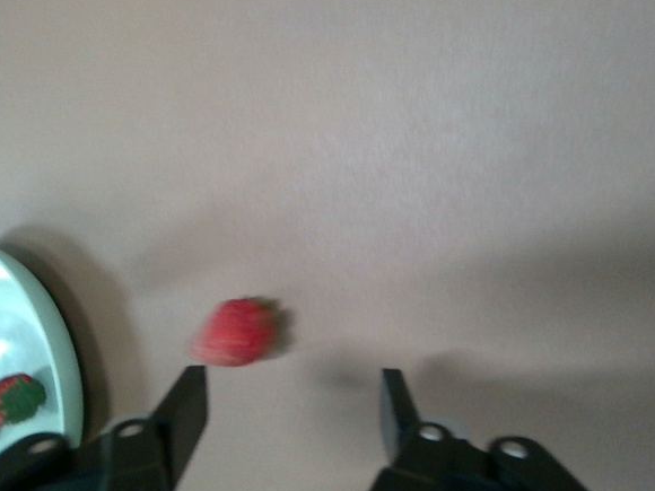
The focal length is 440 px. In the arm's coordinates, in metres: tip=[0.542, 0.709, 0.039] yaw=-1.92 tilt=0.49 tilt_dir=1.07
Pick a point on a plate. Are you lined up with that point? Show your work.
Plate: at (14, 331)
Going straight down, the gripper lands at: (336, 358)
Gap right in the picture ≈ -0.241 m
Gap up in the picture ≈ -0.013 m (measured in the arm's xy plane; from this camera angle, the point appears above the landing spot)
Picture right, in the arm's axes = (cos(yaw), sin(yaw)) = (cos(-1.92), sin(-1.92)) = (-0.342, -0.940)
Picture up, in the arm's axes = (-sin(yaw), cos(yaw)) = (0.940, -0.342)
Move = gap right × picture right + gap up × picture up = -0.241 × (-0.342, -0.940) + (-0.013) × (0.940, -0.342) = (0.070, 0.231) m
Goal = tip + move = (0.542, 0.709) + (0.070, 0.231) = (0.612, 0.940) m
Length of the move = √(0.070² + 0.231²) = 0.241 m
Lined up (within 0.02 m)? 0.241 ≥ 0.02, so no
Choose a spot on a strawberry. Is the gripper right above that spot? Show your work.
Strawberry: at (14, 399)
Going straight down, the gripper lands at: (336, 358)
Gap right in the picture ≈ -0.216 m
Gap up in the picture ≈ -0.050 m
Picture right, in the arm's axes = (cos(yaw), sin(yaw)) = (cos(-1.92), sin(-1.92)) = (-0.342, -0.940)
Picture up, in the arm's axes = (-sin(yaw), cos(yaw)) = (0.940, -0.342)
Move = gap right × picture right + gap up × picture up = -0.216 × (-0.342, -0.940) + (-0.050) × (0.940, -0.342) = (0.027, 0.220) m
Goal = tip + move = (0.542, 0.709) + (0.027, 0.220) = (0.569, 0.929) m
Length of the move = √(0.027² + 0.220²) = 0.222 m
Lined up (within 0.02 m)? 0.222 ≥ 0.02, so no
